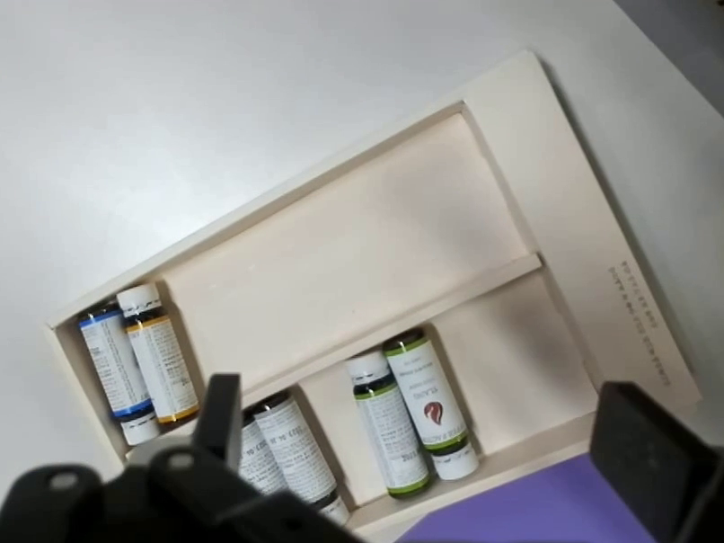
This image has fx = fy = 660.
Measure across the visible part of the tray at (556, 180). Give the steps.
Physical size ≈ 18.4 cm
Opposite edges: (281, 186), (438, 507)
Size in pixels = √((438 - 281)² + (507 - 186)²) = 357 px
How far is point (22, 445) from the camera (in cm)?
40.2
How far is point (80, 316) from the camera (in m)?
0.364
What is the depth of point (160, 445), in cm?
35.9
